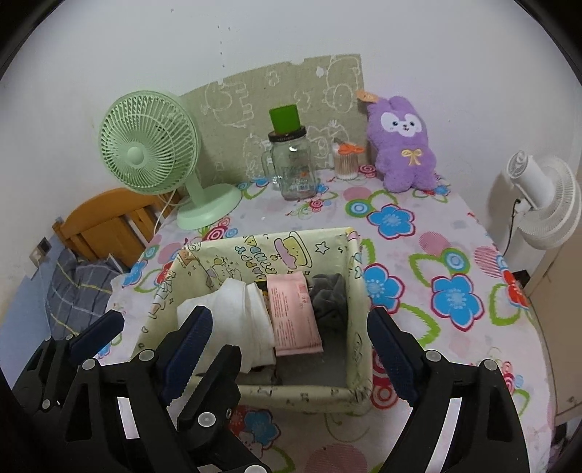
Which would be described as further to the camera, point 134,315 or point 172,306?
point 134,315

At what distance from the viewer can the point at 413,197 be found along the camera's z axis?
0.38m

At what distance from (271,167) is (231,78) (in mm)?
253

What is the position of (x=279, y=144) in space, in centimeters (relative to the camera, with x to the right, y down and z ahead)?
(-1.7, -18.7, 36.7)

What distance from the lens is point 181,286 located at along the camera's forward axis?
0.23m

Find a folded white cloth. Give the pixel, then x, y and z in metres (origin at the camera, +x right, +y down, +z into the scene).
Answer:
(236, 309), at (-0.041, 0.047, 0.168)

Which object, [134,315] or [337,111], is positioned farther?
[337,111]

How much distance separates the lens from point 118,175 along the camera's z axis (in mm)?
333

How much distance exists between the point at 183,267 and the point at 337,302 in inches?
6.64

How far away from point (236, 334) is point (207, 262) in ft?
0.38

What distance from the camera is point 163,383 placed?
0.201ft

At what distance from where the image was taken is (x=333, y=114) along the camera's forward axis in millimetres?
436

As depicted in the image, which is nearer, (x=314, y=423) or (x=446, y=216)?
(x=314, y=423)

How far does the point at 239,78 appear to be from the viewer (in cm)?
38.6

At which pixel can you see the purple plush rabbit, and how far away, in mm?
(404,145), 353 mm

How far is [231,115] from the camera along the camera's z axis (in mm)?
453

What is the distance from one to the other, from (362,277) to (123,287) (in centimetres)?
45.4

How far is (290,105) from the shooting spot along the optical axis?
340mm

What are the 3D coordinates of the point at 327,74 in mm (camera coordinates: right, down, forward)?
(83, -377, 371)

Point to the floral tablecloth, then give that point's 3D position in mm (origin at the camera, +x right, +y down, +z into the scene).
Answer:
(454,254), at (240, 8, 262)
